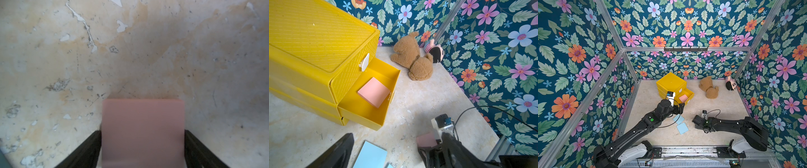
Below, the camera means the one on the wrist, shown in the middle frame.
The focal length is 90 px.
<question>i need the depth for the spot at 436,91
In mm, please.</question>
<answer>544 mm.</answer>
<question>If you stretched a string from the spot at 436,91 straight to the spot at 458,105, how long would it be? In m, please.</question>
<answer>0.154 m.</answer>
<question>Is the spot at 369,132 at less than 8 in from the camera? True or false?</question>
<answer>False.</answer>
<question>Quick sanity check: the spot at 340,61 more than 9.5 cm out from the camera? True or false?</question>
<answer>True.</answer>
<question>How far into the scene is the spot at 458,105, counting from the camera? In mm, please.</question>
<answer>547 mm.</answer>
